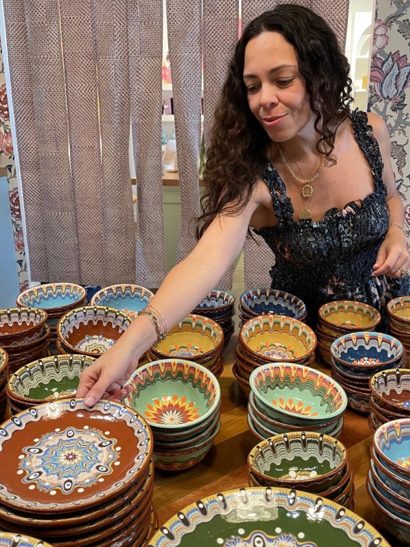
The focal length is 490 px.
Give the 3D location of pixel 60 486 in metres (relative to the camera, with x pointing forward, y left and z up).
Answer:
(0.77, 0.23, -0.33)

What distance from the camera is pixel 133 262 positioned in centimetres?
332

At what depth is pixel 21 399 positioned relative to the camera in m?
0.94

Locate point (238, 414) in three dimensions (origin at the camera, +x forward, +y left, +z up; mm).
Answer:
(1130, -79, -327)

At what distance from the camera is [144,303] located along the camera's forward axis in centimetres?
163

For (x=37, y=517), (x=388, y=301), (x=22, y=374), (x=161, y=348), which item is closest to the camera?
(x=37, y=517)

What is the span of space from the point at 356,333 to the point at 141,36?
229cm

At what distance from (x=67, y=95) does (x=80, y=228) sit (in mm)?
841

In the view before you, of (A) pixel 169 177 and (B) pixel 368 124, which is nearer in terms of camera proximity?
(B) pixel 368 124

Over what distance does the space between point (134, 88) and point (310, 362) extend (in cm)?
228

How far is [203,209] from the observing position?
60.3 inches

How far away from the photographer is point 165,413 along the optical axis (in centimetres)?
108

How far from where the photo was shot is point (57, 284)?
167cm

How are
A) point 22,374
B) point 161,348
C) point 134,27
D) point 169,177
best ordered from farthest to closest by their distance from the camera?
point 169,177, point 134,27, point 161,348, point 22,374

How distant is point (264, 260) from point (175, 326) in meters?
1.80

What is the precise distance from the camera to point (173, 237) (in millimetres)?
3739

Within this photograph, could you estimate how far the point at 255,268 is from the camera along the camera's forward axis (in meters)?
3.11

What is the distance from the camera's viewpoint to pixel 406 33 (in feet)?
8.81

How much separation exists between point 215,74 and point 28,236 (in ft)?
5.55

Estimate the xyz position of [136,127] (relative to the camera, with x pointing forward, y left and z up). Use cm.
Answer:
(300, 42, 89)

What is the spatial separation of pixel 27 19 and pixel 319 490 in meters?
3.13

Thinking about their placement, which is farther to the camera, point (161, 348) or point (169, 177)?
point (169, 177)

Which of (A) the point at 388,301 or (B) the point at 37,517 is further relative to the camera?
(A) the point at 388,301
